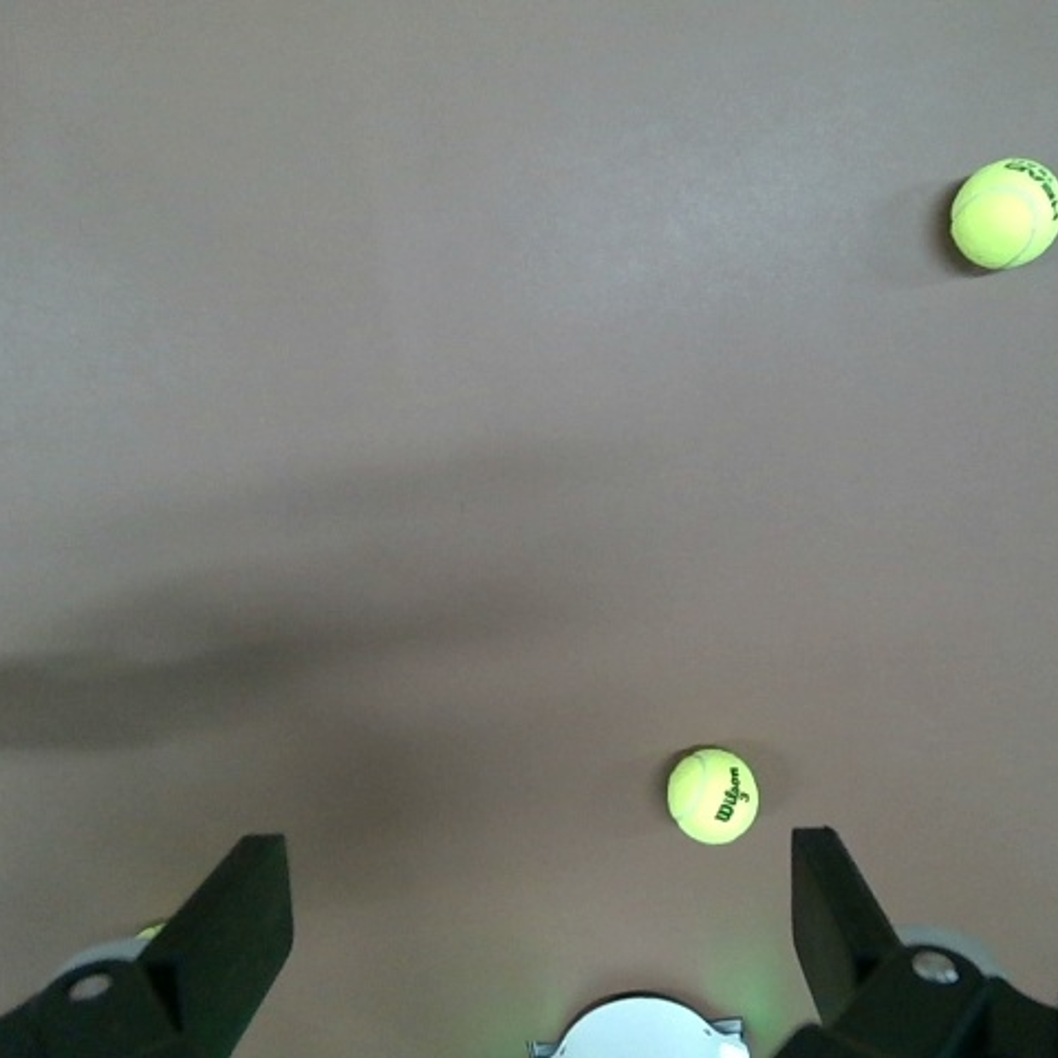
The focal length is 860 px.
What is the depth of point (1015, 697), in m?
0.67
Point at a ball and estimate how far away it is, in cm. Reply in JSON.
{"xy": [1006, 210], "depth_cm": 52.7}
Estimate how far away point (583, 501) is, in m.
0.62
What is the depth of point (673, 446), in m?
0.61
